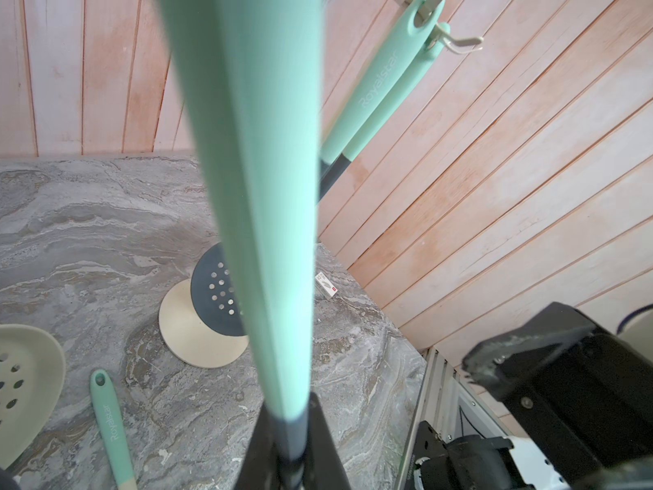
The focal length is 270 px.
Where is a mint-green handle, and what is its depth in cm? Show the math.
Position in the image: (398, 50)
Edges: (366, 70), (392, 86)
Apparent size = √((392 - 366)² + (86 - 70)²) = 31 px
True size ≈ 1.9 cm
Depth = focal length · true size / apparent size = 270 · 1.9 / 31 = 16.5 cm
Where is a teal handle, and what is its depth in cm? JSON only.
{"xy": [102, 388], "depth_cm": 29.0}
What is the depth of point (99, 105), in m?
0.456
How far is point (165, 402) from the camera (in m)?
0.324
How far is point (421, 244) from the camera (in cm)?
65.0
